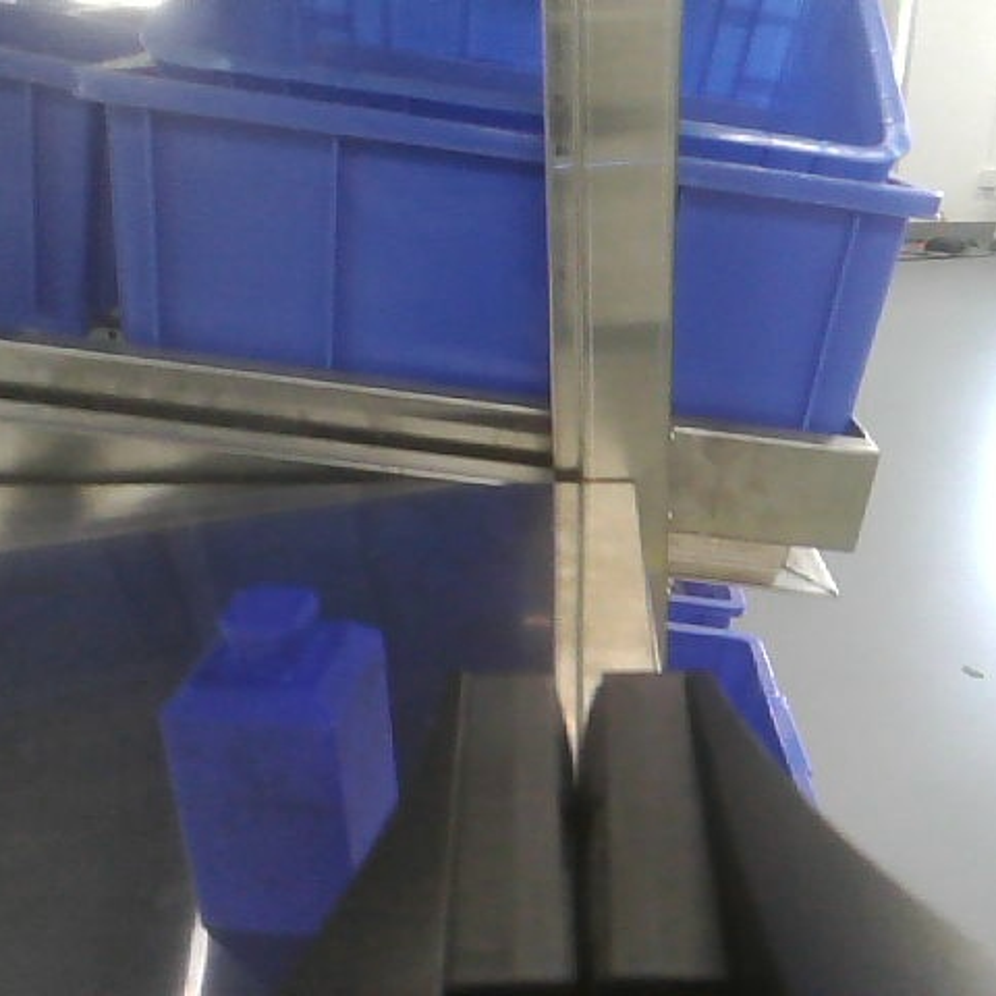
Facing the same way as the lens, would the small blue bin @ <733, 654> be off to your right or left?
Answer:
right
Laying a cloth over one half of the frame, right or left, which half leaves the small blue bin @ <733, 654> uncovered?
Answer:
left
